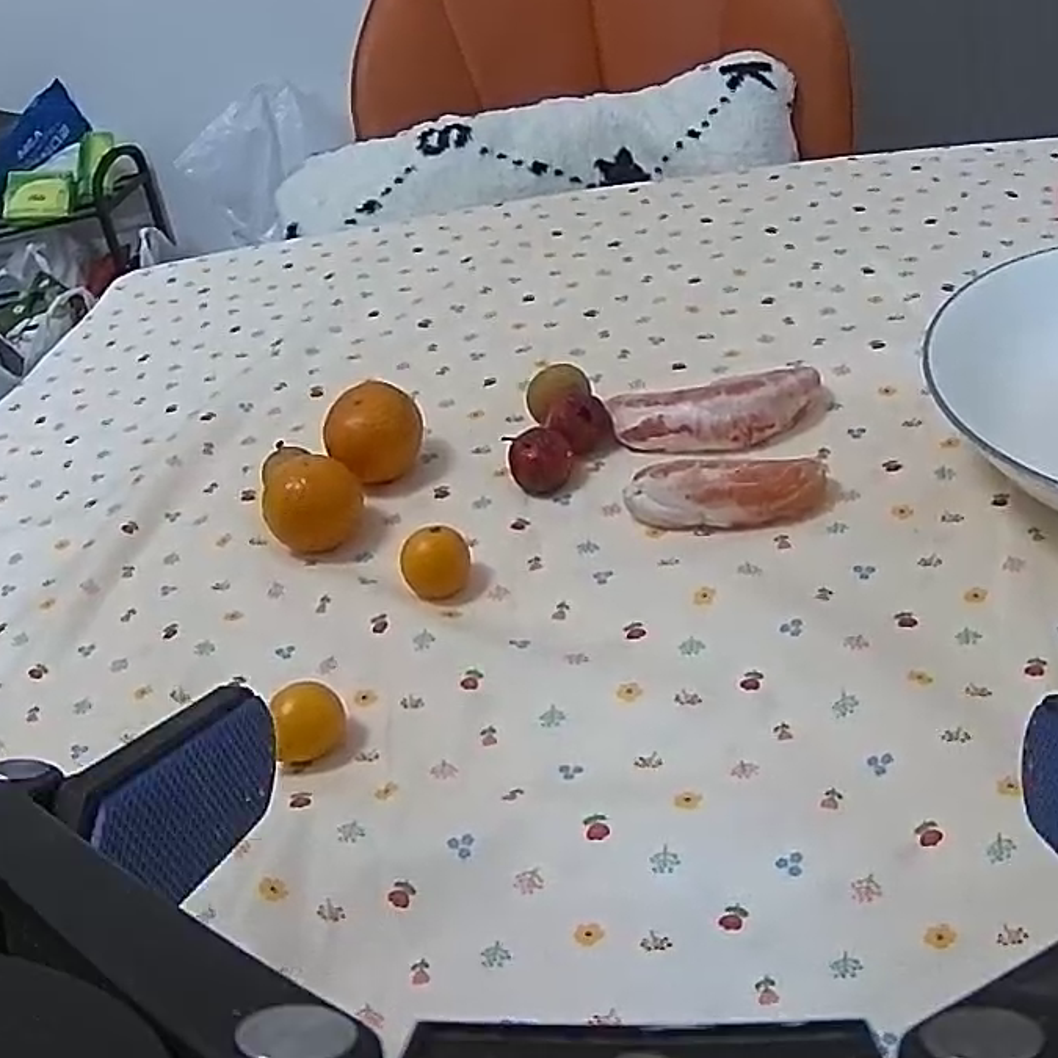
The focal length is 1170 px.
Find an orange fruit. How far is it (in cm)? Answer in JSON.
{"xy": [370, 428], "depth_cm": 45.9}
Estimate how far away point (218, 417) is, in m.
0.541
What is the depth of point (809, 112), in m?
1.060
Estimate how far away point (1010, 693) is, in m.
0.326
